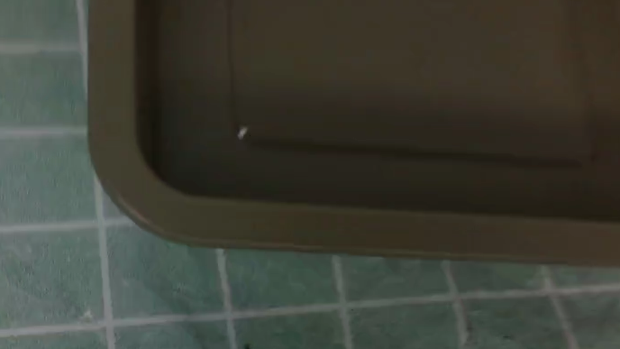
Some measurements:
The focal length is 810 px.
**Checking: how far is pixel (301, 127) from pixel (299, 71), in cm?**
Somewhere around 3 centimeters.

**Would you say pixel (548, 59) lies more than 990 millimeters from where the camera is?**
Nope.

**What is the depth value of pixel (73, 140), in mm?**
I'd estimate 315 millimeters.

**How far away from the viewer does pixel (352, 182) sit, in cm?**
It's roughly 35 centimeters from the lens.

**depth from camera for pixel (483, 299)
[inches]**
14 inches.

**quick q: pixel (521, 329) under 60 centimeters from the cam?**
Yep.

